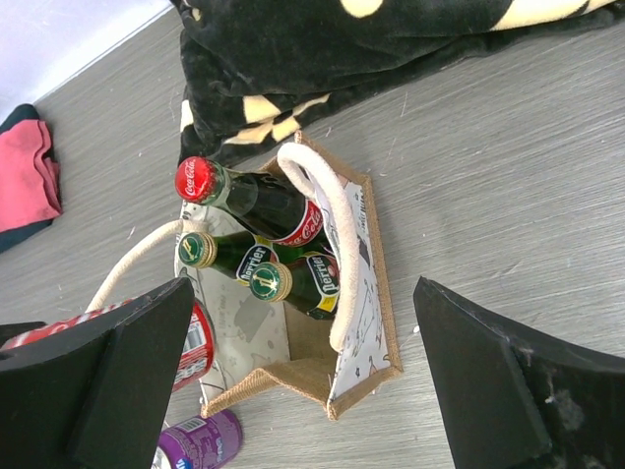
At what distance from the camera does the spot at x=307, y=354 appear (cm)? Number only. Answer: 44.0
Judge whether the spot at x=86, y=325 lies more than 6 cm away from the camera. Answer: Yes.
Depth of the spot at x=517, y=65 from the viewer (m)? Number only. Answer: 0.385
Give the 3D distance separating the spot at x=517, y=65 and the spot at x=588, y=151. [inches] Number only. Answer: 4.3
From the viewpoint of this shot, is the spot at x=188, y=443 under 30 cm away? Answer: No.
